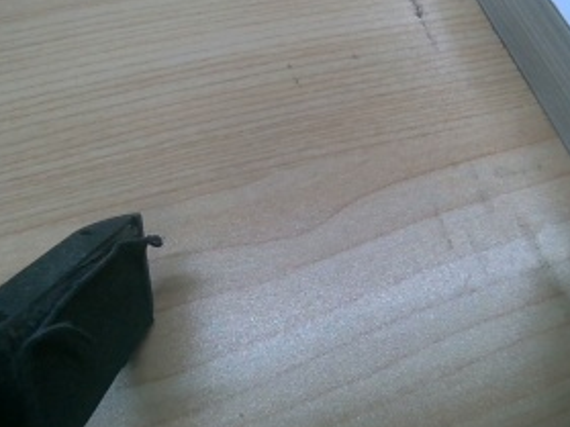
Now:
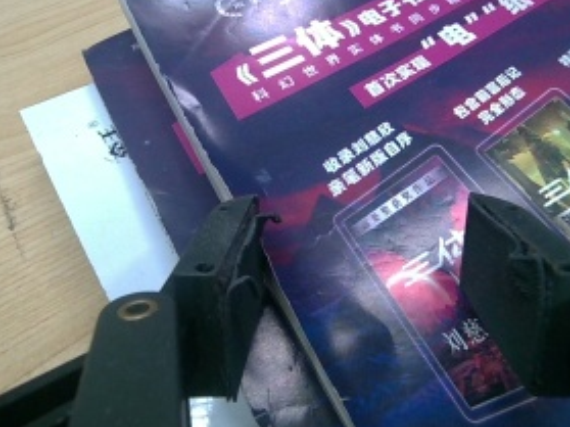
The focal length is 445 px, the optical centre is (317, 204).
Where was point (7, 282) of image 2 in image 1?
[420, 67]
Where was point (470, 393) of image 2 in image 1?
out of view
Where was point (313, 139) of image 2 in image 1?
out of view
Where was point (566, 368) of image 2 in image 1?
on the gripper
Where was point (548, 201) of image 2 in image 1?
out of view
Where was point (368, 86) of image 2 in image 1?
out of view
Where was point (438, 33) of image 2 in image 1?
out of view
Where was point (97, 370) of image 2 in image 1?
on the gripper
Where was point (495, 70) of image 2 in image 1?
out of view
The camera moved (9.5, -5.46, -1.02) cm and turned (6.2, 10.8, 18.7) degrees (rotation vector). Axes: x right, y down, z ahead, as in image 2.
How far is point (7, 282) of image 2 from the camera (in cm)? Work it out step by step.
Match in image 1: (420, 67)
Lens distortion: small
Without the rotation = (420, 67) rotated by (-6.2, -10.8, -18.7) degrees = (295, 108)
Parallax in x = 295 - 7 = 288 px
Pixels from centre = 295 - 317 = -22 px
Depth = (focal length * move right - pixels from centre * move ahead) / parallax = (445 * 9.5 - (-22) * (-1.02)) / 288 = (4227.5 - 22.44) / 288 = 4205.06 / 288 = 14.6 cm
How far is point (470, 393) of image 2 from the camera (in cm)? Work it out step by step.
Match in image 1: out of view, so can't triangulate
Estimated depth: about 8.4 cm
